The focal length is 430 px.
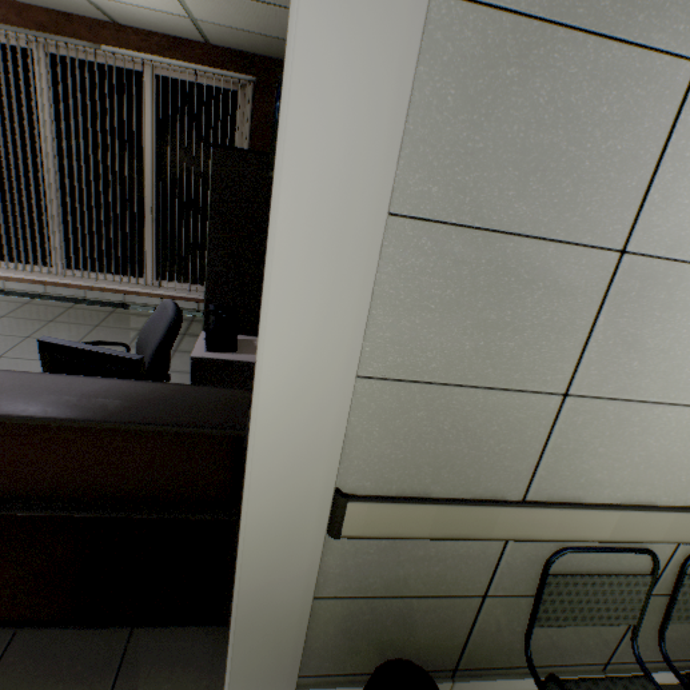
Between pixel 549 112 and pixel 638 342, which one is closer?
pixel 549 112

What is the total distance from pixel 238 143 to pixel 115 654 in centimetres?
544

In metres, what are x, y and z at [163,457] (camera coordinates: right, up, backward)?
(-0.74, -0.46, -1.75)

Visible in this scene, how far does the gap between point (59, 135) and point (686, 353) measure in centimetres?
666

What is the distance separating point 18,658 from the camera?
1887 mm

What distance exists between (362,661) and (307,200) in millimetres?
1928

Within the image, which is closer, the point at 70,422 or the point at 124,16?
the point at 70,422

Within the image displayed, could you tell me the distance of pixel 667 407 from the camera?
5.01 feet

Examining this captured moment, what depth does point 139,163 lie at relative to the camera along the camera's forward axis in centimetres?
556

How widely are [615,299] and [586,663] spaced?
192 cm

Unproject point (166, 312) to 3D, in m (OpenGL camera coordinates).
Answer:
(-1.17, 0.21, -2.80)

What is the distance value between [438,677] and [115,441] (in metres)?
1.80

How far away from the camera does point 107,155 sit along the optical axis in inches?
215

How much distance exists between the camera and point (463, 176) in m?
1.12

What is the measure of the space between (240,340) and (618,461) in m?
2.88

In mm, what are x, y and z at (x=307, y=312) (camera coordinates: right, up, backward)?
(-103, 89, -1179)

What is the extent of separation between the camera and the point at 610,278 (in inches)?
50.9

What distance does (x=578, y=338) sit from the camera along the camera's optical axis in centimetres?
136

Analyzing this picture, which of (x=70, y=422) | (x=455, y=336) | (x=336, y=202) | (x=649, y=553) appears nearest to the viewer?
(x=336, y=202)

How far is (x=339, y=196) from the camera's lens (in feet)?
3.50

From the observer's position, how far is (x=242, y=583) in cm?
155

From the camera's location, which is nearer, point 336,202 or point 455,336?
point 336,202

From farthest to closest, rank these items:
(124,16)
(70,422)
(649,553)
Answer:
(124,16) > (649,553) > (70,422)
